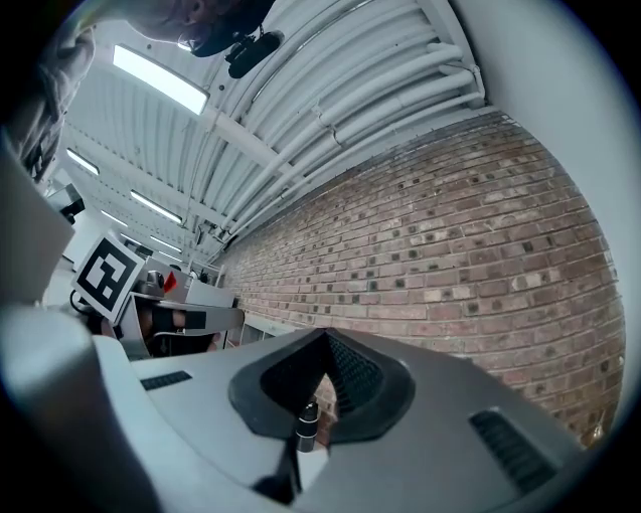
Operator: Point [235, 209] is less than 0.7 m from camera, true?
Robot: No.
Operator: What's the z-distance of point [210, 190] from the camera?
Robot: 1.952 m.
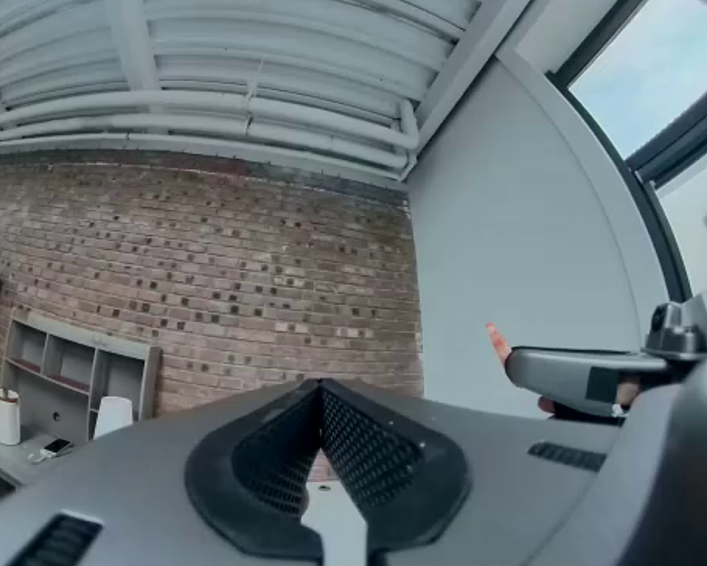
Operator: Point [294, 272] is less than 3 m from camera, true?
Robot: Yes.
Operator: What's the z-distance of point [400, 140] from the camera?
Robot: 1.187 m.
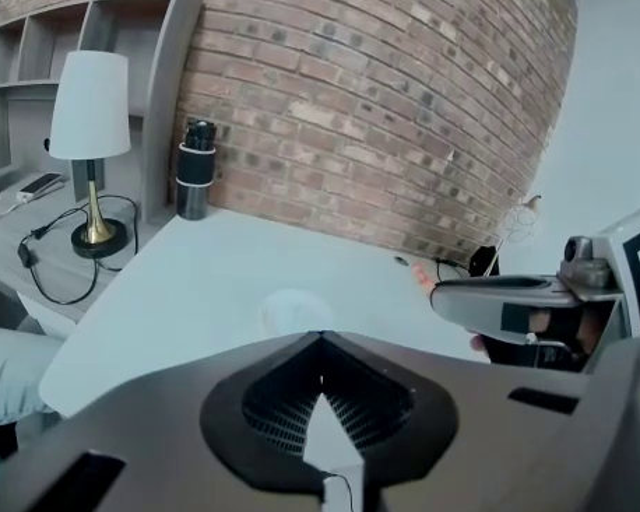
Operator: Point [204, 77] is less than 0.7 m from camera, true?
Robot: Yes.
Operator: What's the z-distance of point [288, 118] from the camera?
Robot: 0.479 m.
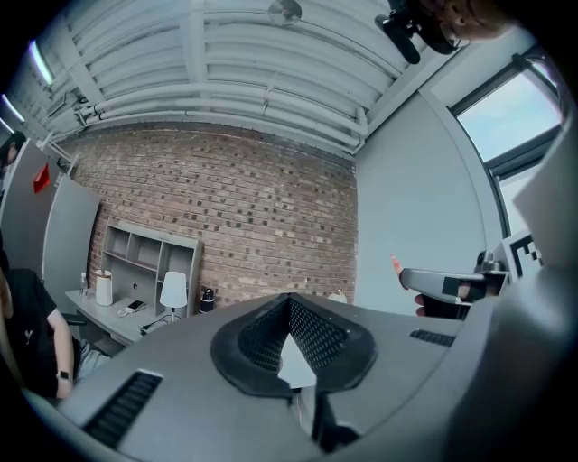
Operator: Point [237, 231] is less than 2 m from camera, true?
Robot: Yes.
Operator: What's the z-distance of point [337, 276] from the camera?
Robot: 1.162 m.
